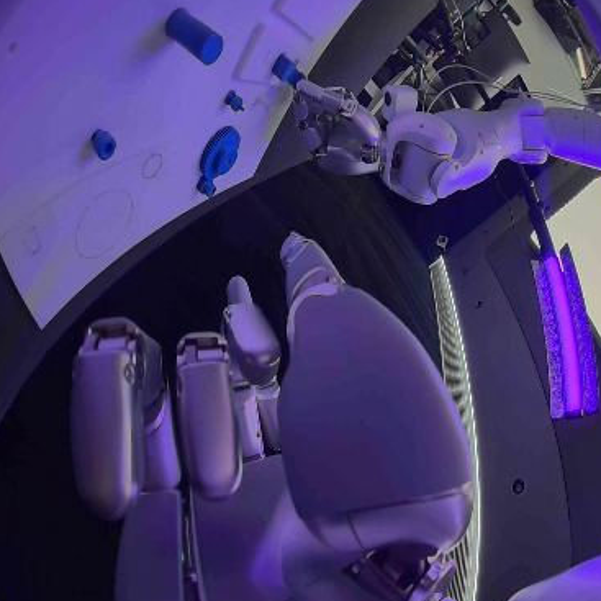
(1) Tell me the distance from the viewpoint to the point at (447, 239). (in metres) Format: JSON
Solution: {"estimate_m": 2.36}
(2) Please report the distance between the lens and the point at (189, 164). (in metres) Format: JSON
Solution: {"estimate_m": 0.22}
(3) What distance is the point at (251, 174) from the camera at (metres)? Format: JSON
Solution: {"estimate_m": 0.40}
